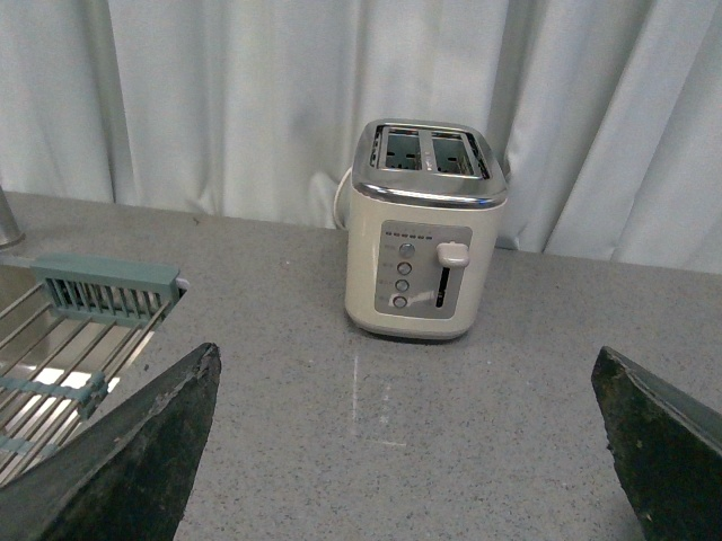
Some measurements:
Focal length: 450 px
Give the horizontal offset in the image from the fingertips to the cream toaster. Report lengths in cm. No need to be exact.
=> right: 5cm
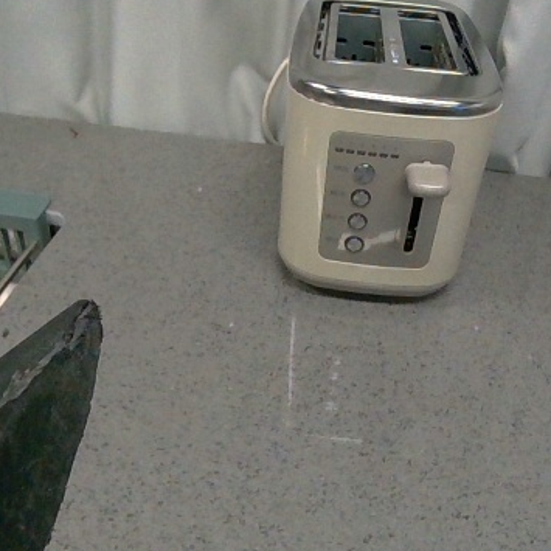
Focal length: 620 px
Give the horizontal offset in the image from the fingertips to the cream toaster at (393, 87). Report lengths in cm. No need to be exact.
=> right: 5cm
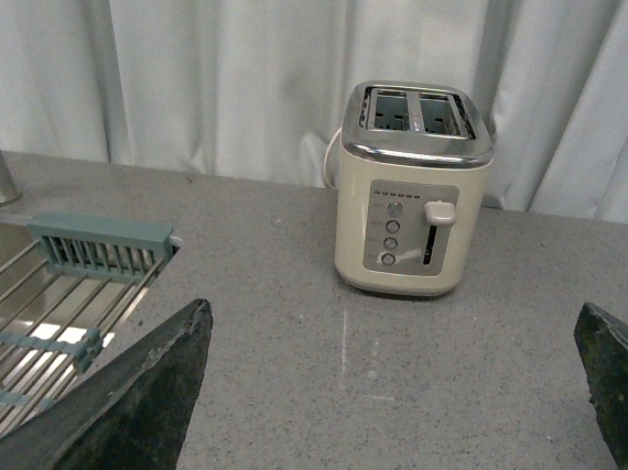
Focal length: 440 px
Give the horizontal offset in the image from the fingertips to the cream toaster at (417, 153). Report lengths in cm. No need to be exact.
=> right: 5cm
